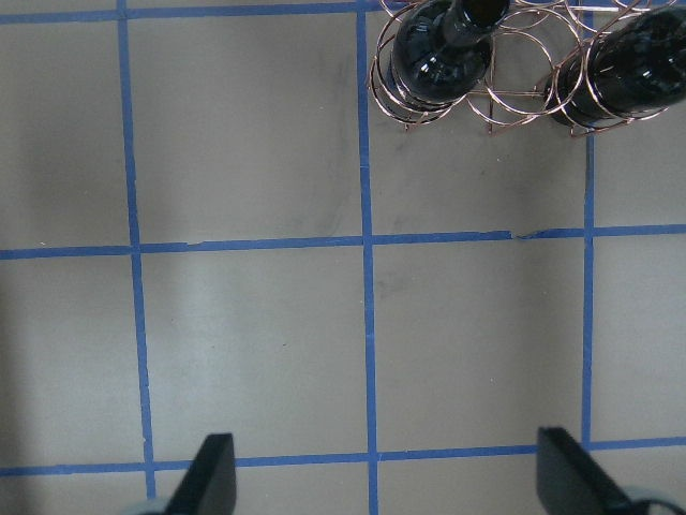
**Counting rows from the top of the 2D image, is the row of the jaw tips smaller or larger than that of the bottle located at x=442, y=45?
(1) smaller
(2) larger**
(2) larger

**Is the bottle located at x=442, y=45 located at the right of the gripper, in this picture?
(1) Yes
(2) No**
(1) Yes

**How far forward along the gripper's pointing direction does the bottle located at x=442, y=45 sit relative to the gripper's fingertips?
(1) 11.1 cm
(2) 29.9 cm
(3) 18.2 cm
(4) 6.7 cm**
(3) 18.2 cm

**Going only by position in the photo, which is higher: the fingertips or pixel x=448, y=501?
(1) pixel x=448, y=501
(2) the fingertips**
(2) the fingertips

